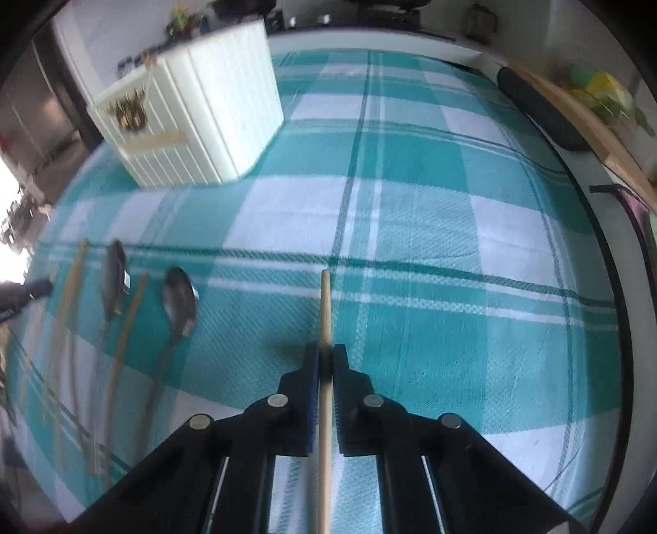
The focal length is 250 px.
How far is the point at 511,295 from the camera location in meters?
0.131

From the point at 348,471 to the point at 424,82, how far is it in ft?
1.536

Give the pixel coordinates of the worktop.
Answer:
(472, 54)

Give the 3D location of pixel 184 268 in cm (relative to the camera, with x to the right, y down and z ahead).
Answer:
(-10.1, -1.2, 16.3)

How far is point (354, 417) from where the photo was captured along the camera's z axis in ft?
0.218

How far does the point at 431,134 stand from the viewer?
0.677 feet

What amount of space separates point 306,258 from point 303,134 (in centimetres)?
14.5

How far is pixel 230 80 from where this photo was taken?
0.128 meters

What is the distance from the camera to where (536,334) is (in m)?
0.118

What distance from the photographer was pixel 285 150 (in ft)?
0.682

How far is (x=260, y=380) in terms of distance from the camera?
4.99 inches

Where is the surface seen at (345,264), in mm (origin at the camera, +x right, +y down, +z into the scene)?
(13, -12, 152)

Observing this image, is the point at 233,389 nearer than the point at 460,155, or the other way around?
the point at 233,389

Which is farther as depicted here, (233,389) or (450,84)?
(450,84)

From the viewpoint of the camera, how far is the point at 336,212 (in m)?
0.170

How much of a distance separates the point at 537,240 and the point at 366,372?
17.0cm

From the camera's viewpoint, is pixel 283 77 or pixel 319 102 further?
pixel 283 77

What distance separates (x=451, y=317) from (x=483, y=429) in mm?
69

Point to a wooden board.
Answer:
(583,118)
